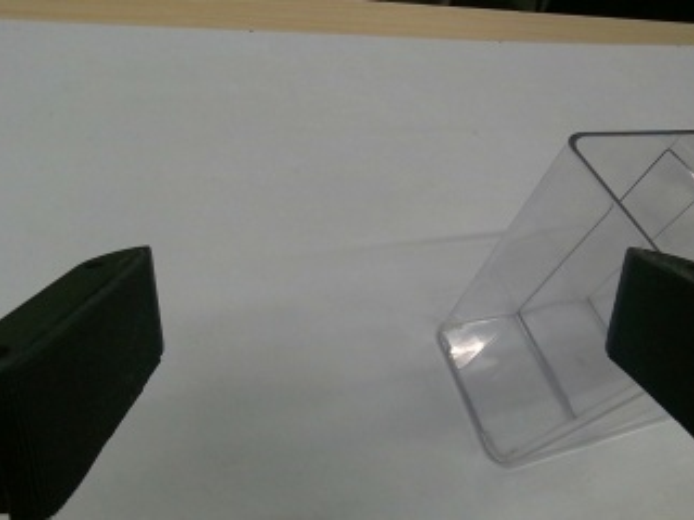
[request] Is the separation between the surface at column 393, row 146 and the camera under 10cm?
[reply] No.
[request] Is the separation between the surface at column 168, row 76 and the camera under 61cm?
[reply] Yes.
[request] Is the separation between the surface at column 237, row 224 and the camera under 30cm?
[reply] Yes.
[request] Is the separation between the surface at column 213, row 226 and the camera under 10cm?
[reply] No.
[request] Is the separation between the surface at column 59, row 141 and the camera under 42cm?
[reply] Yes.
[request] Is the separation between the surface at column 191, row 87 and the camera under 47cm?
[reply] Yes.
